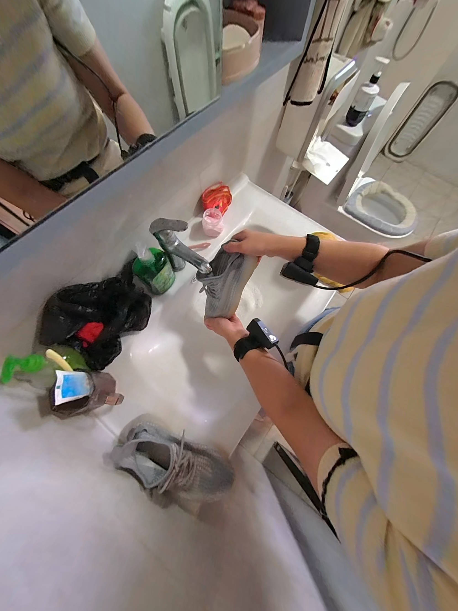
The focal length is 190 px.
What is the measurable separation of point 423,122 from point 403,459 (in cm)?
258.5

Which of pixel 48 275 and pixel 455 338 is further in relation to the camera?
pixel 48 275

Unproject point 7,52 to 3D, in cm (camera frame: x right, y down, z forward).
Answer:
(-36.3, -41.4, 31.6)

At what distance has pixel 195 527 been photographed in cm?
36.3

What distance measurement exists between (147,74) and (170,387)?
184.7 centimetres

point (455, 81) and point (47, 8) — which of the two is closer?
point (47, 8)

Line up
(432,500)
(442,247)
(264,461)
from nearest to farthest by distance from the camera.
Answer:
(432,500)
(442,247)
(264,461)

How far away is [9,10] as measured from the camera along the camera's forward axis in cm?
29.9

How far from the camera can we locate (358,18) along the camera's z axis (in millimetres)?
628

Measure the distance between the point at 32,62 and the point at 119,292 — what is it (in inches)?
16.60

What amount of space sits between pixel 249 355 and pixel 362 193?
4.369ft

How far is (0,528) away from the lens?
0.190 m

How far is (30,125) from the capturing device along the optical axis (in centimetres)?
37.5

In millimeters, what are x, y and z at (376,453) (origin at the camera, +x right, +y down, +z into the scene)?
(125, 125, 163)

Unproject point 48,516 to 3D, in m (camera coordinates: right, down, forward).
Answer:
(-0.208, 0.242, 0.222)

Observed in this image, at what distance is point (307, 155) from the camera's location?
0.720 m

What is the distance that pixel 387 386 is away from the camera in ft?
0.586

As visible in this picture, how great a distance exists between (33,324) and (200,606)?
51.2 centimetres

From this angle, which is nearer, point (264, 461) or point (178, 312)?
point (178, 312)

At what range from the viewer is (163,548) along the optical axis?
0.288 metres

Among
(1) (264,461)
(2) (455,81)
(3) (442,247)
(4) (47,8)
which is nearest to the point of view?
(3) (442,247)

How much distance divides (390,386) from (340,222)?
126.9cm

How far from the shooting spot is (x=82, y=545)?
22.1cm
